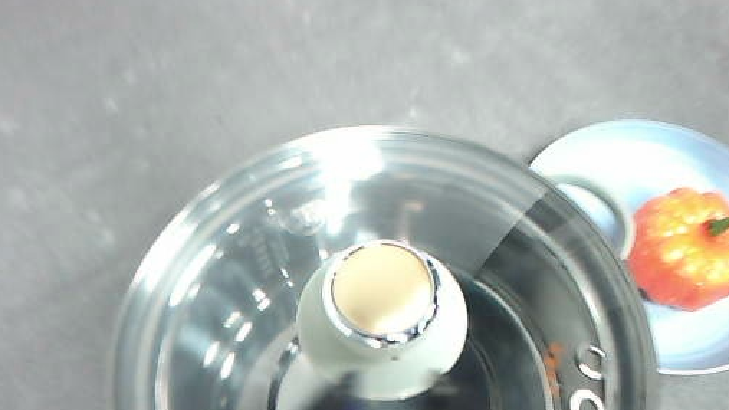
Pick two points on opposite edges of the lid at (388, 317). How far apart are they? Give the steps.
True size ~ 24.1 cm
Opposite edges: (120, 322), (643, 314)
Apparent size = sqrt((643 - 120)**2 + (322 - 314)**2) = 523 px
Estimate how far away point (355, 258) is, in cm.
25.2
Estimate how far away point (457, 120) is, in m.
0.54
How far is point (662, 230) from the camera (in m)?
0.42
